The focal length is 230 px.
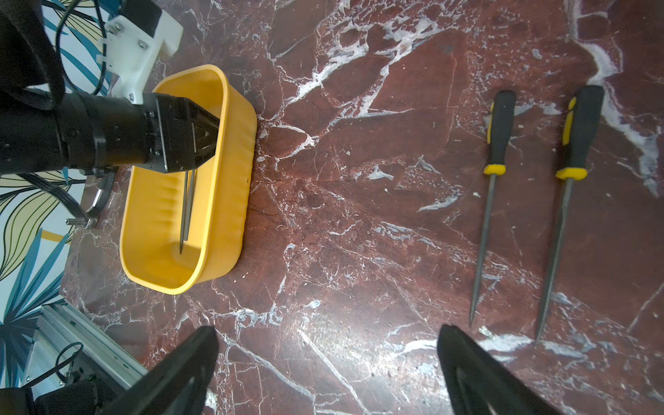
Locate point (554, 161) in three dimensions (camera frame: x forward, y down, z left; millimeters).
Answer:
(178, -31, -174)

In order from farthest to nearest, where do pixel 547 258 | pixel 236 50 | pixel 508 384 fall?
pixel 236 50 > pixel 547 258 > pixel 508 384

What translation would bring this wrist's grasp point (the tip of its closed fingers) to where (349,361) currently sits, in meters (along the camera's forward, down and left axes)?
(0.127, 0.089, -0.021)

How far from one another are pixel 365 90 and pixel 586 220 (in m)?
0.21

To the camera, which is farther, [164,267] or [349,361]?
[164,267]

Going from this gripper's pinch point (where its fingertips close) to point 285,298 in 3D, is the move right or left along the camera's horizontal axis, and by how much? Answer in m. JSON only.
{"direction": "left", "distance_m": 0.047}

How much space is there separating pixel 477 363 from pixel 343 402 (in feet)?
0.65

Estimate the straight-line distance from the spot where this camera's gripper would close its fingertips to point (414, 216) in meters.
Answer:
0.15

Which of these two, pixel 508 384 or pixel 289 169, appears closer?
pixel 508 384

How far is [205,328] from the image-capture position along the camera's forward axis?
0.294 ft

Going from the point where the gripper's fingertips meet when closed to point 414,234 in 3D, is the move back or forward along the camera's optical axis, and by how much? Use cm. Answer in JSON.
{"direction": "forward", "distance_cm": 11.8}

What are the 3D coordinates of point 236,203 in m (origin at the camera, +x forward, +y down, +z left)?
(0.274, -0.002, 0.106)

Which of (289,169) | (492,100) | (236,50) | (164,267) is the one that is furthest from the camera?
(236,50)

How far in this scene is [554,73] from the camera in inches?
7.26

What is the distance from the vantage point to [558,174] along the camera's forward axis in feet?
0.56

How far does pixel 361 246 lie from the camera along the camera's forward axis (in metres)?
0.23

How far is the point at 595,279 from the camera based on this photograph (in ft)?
0.52

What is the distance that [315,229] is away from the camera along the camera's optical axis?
257mm

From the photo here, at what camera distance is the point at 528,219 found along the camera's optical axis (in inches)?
7.07

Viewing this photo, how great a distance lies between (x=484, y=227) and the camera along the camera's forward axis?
0.19 m

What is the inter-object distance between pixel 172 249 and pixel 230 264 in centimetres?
13.3

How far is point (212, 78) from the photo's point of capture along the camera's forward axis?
11.24 inches

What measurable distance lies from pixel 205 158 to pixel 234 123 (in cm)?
5.0

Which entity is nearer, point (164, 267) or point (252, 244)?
point (252, 244)

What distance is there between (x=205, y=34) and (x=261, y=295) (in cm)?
41.1

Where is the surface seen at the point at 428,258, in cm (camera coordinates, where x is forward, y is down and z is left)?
(20.5, 4.5, -9.0)

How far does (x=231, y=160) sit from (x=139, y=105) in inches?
3.60
